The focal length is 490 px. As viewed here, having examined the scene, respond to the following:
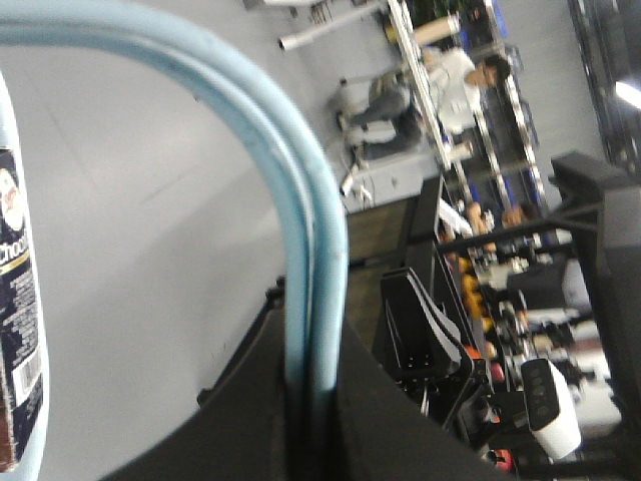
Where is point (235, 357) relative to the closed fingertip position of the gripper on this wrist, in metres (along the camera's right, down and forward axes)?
(-0.263, 0.477, 1.683)

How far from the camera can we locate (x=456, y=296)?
1.947 metres

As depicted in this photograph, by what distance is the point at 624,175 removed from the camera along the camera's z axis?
5.608ft

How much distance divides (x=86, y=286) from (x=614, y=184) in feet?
5.438

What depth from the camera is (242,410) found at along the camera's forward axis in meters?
0.074

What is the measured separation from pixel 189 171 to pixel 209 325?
576mm

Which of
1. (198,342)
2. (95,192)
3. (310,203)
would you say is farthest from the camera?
(198,342)

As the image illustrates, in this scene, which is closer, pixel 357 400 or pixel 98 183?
pixel 357 400

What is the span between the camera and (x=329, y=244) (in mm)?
87

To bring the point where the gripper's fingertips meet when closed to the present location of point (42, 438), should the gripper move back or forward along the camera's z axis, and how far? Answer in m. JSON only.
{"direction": "forward", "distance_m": 0.127}

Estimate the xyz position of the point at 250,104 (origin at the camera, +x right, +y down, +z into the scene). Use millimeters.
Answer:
(-9, -19, 82)

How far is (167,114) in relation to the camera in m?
1.837

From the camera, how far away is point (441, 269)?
1.849 metres

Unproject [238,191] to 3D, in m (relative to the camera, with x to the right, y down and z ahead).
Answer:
(-0.302, -0.115, 2.152)

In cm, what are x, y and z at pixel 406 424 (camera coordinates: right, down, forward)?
(1.4, 3.0, 7.2)

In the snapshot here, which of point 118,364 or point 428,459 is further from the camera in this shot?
point 118,364

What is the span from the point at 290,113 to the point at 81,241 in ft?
4.538

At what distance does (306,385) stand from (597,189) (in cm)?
186.9

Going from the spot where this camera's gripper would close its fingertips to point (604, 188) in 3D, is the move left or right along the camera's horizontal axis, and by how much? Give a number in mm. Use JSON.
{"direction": "right", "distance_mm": 981}

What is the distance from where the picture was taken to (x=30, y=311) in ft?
0.707

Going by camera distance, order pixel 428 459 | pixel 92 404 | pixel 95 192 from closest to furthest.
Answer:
pixel 428 459 < pixel 92 404 < pixel 95 192

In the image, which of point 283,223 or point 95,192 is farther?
point 95,192

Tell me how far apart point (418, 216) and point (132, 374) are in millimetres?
1301

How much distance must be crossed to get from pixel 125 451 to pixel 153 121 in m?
1.059

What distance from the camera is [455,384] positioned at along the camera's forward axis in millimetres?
368

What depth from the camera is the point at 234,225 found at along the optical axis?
2.051 meters

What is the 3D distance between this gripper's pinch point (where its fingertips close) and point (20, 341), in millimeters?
148
